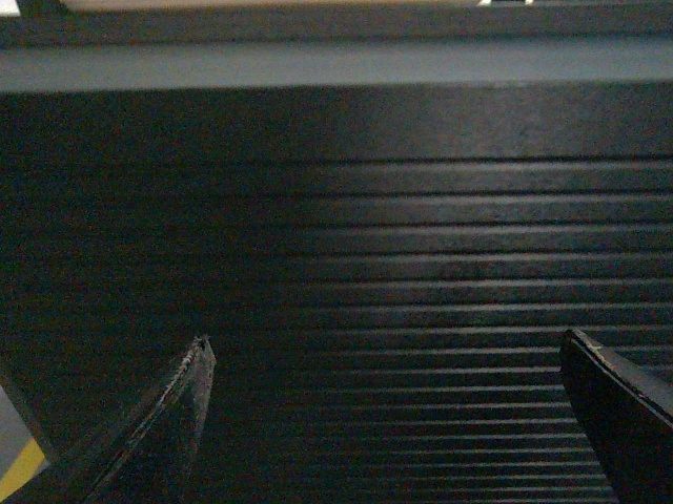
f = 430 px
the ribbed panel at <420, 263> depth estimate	12.2 inches
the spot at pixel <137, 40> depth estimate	9.5 inches
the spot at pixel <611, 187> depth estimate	11.0 inches
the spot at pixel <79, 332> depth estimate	13.3 inches
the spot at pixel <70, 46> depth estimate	9.6 inches
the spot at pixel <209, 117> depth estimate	10.1 inches
